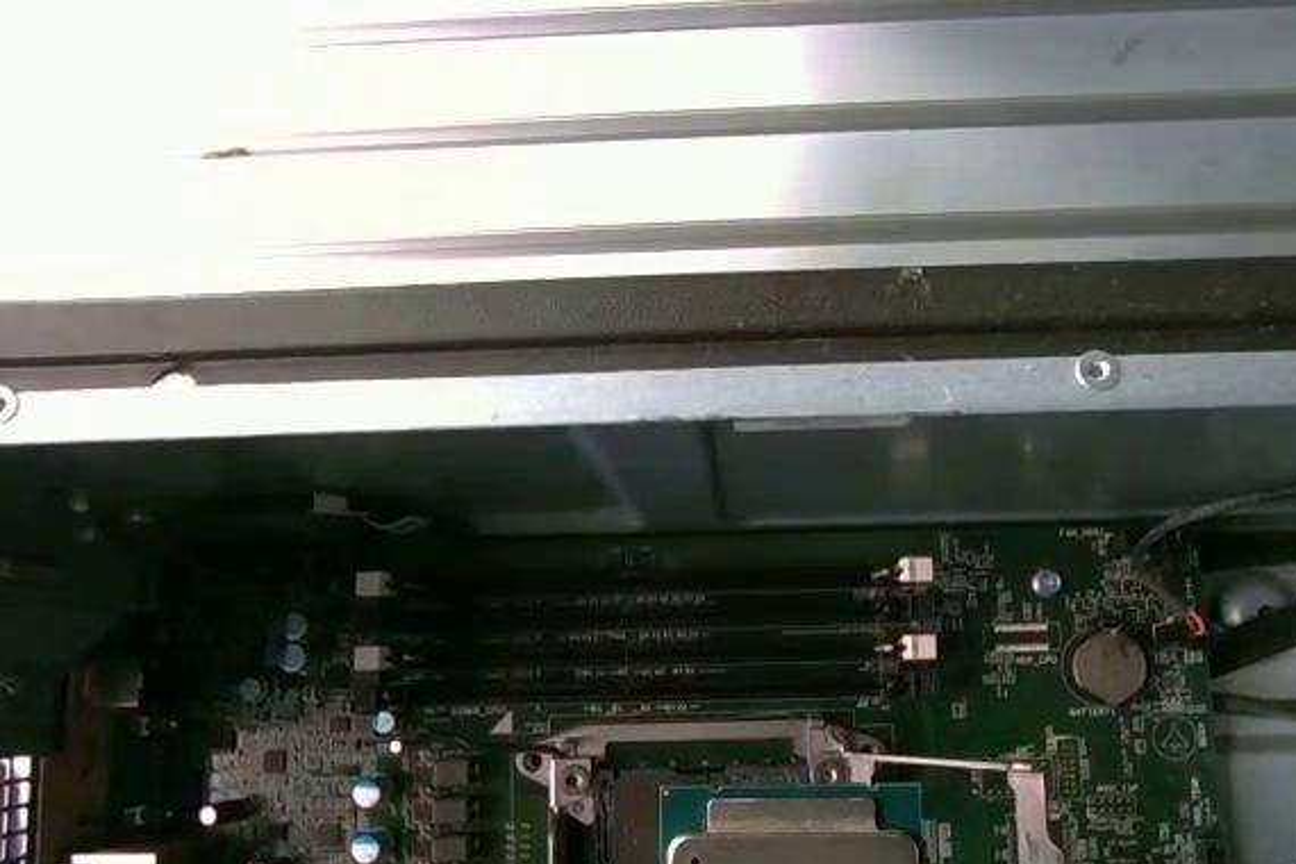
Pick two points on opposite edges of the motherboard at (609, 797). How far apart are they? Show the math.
Real size ≈ 30.0 cm
Endpoints: (131, 820), (1214, 768)
Apparent size = √((1214 − 131)² + (820 − 768)²) = 1084 px
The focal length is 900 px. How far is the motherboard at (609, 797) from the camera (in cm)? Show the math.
Depth = focal length × real size ÷ apparent size = 900 × 30.0 ÷ 1084 = 24.9 cm
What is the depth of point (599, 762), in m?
0.25
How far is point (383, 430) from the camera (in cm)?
11.3
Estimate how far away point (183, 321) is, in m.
0.11
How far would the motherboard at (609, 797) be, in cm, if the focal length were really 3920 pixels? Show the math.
Depth = focal length × real size ÷ apparent size = 3920 × 30.0 ÷ 1084 = 108.5 cm
